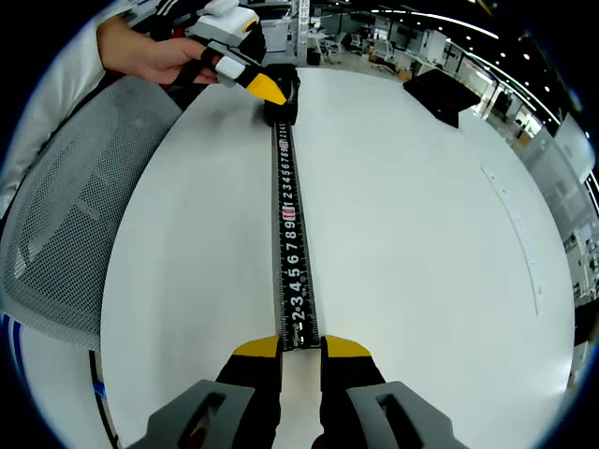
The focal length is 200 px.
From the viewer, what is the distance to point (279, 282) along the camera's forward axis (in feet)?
0.439

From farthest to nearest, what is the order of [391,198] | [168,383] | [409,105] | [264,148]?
1. [409,105]
2. [264,148]
3. [391,198]
4. [168,383]

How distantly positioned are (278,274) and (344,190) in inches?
4.14

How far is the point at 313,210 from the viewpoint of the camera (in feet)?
0.578

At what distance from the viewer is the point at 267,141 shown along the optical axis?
22.5 centimetres

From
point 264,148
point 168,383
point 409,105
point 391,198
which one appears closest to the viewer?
point 168,383

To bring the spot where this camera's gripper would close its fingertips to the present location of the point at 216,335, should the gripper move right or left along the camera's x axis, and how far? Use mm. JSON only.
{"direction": "left", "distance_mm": 66}

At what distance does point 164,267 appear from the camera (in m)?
0.143

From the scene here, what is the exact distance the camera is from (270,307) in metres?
0.135

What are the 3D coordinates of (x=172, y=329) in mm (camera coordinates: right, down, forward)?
(-102, 72, 120)

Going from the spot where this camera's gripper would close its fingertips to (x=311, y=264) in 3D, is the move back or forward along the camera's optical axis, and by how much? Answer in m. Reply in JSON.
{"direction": "forward", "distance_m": 0.027}

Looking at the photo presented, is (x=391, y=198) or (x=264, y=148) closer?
(x=391, y=198)

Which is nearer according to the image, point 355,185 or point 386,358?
point 386,358

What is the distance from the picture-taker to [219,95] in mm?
318

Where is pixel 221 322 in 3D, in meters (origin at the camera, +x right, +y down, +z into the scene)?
(-0.059, 0.062, 0.128)

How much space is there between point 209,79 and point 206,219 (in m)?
0.202

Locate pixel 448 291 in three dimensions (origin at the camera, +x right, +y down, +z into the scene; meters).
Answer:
(0.137, 0.050, 0.144)

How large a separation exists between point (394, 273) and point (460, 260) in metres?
0.091

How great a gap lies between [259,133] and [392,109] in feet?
0.891

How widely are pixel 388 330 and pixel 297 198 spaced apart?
134 millimetres

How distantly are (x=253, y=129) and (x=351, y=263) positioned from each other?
8.62 inches

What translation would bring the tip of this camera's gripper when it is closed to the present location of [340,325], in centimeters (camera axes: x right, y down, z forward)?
(2.3, 0.2, 0.6)

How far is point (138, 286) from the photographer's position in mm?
132

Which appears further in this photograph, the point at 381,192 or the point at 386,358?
the point at 381,192

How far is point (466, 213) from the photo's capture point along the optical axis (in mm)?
188

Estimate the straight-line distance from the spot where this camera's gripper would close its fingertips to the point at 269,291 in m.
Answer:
0.039

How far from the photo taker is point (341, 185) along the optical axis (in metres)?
0.192
